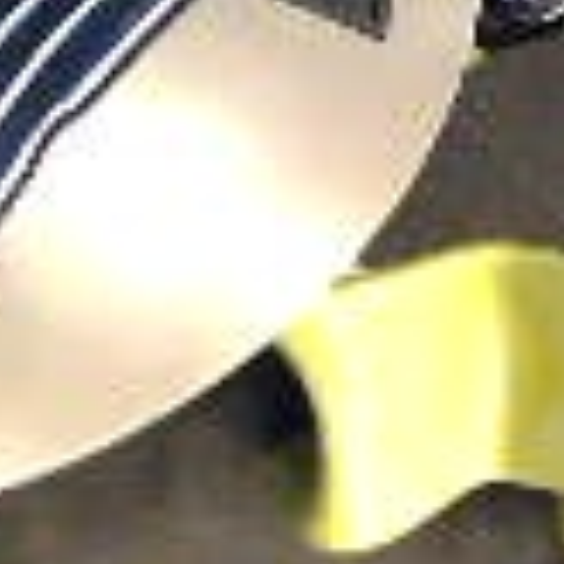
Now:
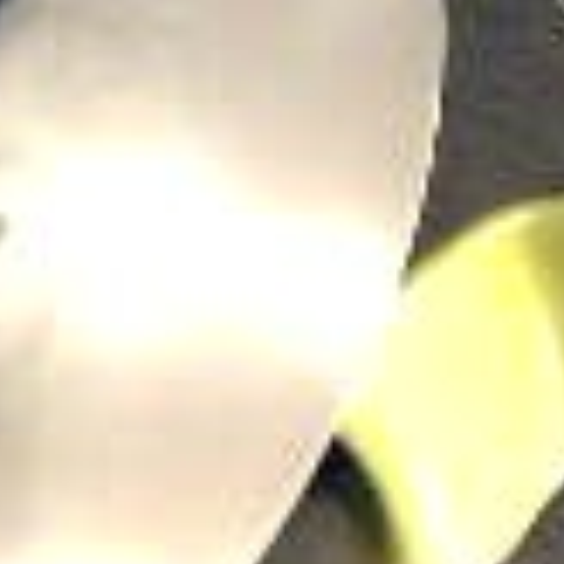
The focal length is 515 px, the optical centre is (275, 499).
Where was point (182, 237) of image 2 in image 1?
[263, 159]
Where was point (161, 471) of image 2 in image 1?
[210, 278]
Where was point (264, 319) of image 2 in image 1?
[292, 220]
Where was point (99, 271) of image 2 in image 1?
[217, 159]
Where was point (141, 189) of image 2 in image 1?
[251, 126]
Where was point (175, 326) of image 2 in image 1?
[244, 203]
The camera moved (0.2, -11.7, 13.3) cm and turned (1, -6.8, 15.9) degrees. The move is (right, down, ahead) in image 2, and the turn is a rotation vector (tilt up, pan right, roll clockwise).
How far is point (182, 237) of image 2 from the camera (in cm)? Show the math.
Same point in image 1: (263, 159)
Lens distortion: too large to triangulate
Depth ≈ 17.6 cm
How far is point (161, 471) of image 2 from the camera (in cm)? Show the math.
Same point in image 1: (210, 278)
Lens distortion: too large to triangulate
Depth ≈ 19.7 cm
